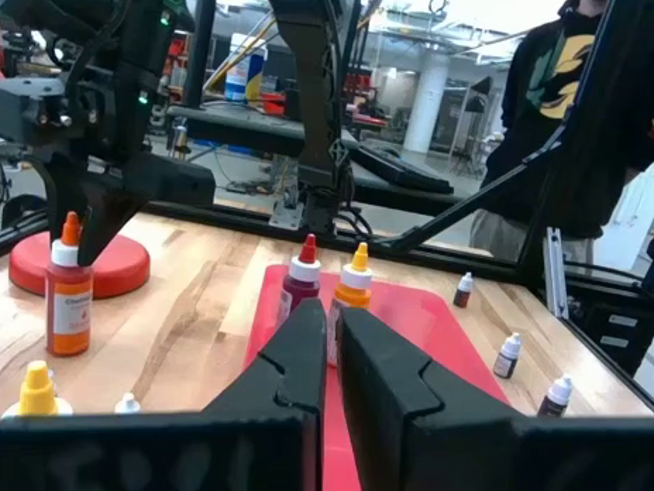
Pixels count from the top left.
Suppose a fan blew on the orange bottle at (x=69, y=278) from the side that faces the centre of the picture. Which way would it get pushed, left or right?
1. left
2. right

1.

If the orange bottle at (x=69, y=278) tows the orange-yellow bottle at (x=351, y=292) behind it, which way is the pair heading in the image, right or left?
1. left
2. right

1.

